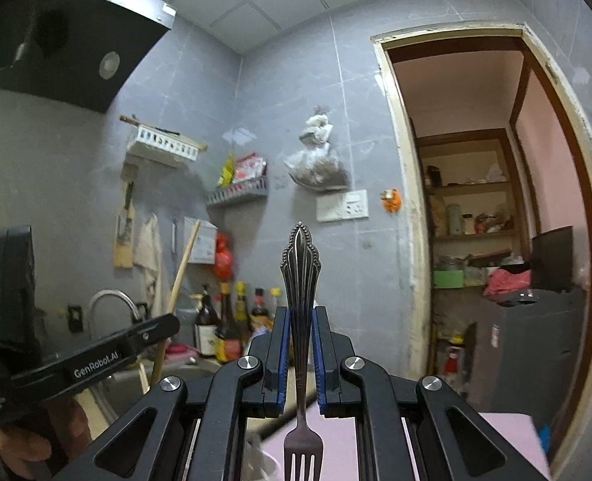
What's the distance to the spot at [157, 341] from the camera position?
0.162 meters.
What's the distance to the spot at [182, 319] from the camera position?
0.817 meters.
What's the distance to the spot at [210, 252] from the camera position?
0.917 meters.
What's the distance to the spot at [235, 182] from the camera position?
0.910 meters.
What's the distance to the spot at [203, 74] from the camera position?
0.986 meters.
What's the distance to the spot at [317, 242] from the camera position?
0.829 meters.
